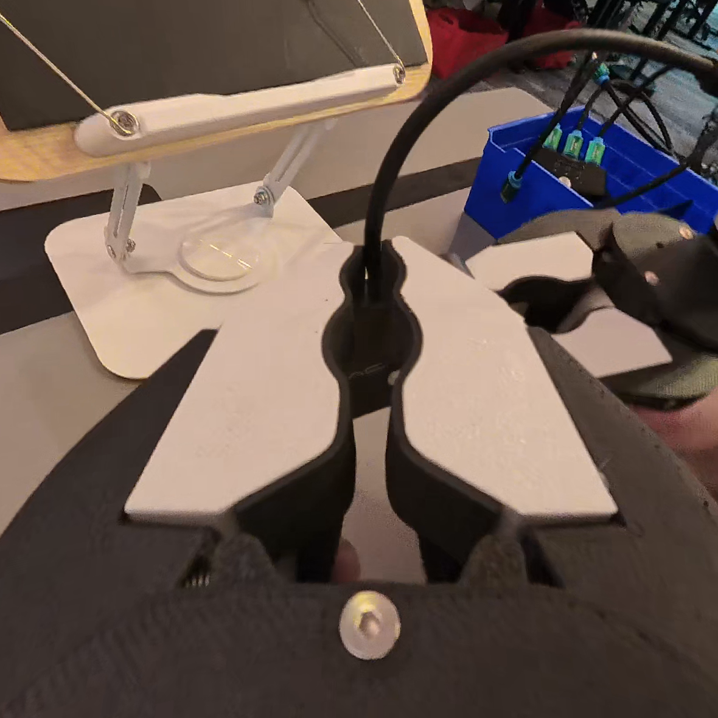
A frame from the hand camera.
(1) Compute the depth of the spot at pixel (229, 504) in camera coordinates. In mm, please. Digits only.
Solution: 68
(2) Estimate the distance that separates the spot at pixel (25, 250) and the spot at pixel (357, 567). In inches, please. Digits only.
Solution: 13
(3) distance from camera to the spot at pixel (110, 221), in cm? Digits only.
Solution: 33
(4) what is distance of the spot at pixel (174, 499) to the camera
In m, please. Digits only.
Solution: 0.07
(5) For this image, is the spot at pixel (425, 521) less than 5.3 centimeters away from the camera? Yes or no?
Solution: No.
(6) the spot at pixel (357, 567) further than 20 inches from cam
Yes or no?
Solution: No.
